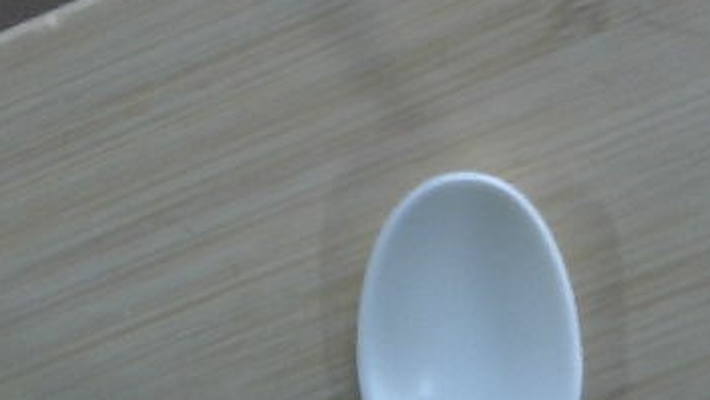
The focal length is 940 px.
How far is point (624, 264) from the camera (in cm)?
14.7
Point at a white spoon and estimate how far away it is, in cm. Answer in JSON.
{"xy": [467, 314], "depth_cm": 14.5}
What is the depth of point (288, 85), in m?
0.15
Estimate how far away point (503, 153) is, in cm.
14.6
